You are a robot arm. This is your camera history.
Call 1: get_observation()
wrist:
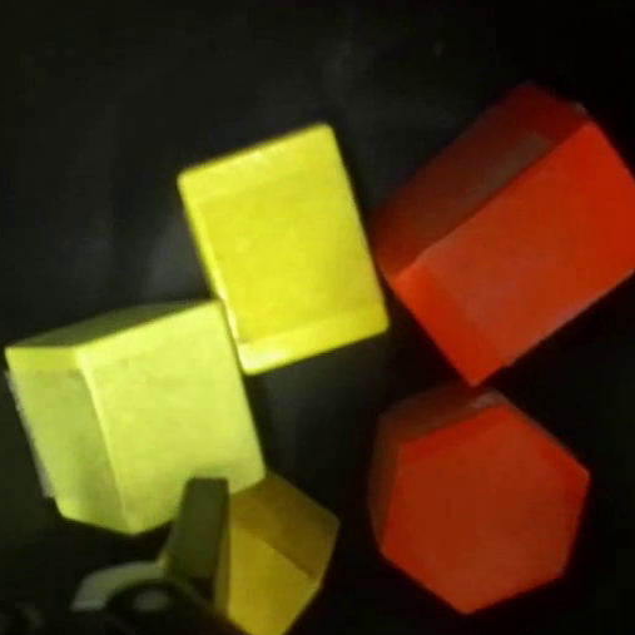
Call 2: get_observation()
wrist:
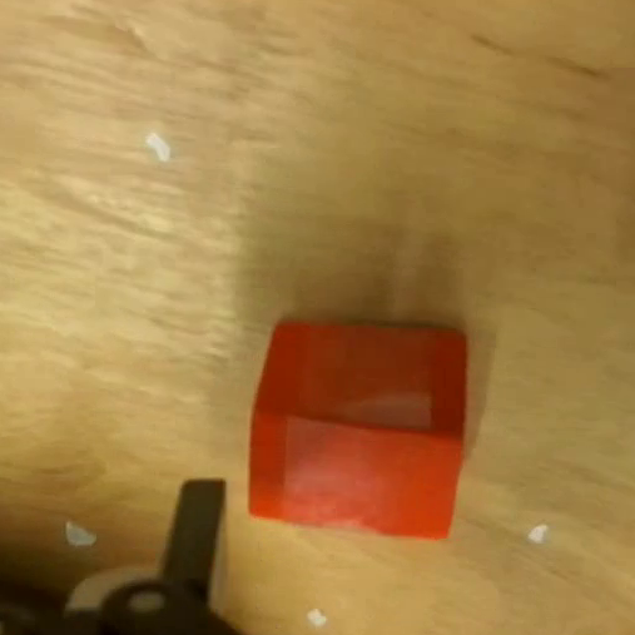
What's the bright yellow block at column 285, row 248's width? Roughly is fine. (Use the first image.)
3 cm
